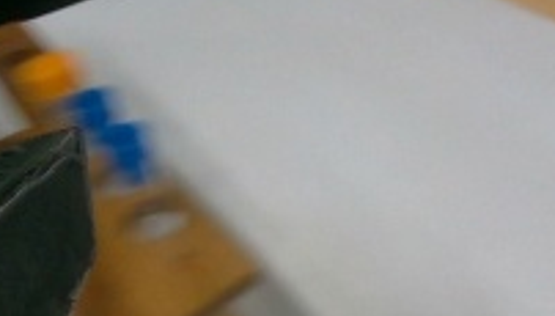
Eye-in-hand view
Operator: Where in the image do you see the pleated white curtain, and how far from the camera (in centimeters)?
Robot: This photo doesn't show any pleated white curtain.
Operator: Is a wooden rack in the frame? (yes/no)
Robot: Yes.
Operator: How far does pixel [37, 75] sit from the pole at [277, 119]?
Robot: I can't tell, because I don't see any pole.
